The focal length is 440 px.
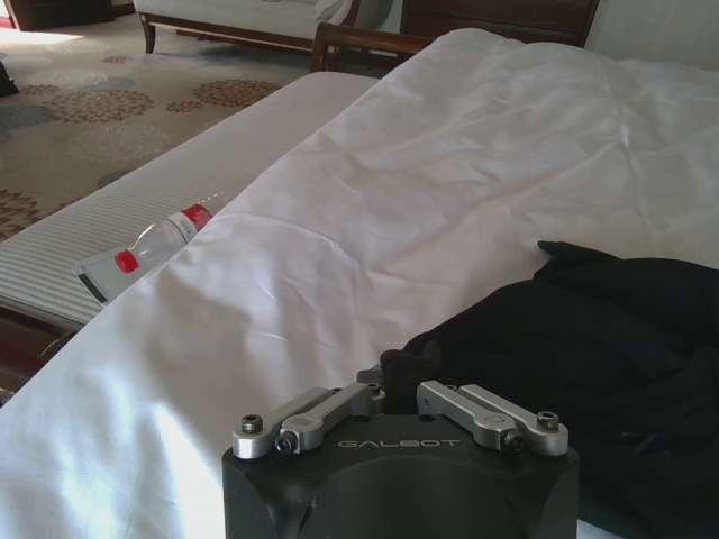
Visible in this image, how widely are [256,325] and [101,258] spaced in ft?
1.501

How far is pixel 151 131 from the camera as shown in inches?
86.14

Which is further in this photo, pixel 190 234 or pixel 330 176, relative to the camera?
pixel 190 234

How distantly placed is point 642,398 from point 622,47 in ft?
11.417

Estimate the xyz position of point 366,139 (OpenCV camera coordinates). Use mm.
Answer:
(8, -199, 651)

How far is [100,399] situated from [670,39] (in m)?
3.735

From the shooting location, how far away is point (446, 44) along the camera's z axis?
1.261 m

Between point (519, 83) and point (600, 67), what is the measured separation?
340 millimetres

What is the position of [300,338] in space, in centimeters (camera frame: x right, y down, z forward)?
(-4.7, 4.9, 34.6)

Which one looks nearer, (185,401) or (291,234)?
(185,401)

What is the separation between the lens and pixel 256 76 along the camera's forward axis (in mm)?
3042

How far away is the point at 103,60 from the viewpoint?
3.078m

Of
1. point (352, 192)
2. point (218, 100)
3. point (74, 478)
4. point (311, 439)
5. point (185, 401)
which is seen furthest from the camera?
point (218, 100)

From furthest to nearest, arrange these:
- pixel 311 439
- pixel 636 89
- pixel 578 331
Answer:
pixel 636 89, pixel 578 331, pixel 311 439

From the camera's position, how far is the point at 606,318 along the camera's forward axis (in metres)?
0.348

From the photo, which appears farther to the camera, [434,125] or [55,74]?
[55,74]

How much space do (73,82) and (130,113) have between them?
692 mm

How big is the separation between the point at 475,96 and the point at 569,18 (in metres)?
2.242

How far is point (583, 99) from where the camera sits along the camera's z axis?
941 millimetres

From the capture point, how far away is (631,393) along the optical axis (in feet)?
1.016

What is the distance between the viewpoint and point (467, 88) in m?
0.965

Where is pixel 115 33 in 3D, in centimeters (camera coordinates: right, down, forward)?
(-207.7, -204.3, 370.5)

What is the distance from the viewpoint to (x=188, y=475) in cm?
24.5
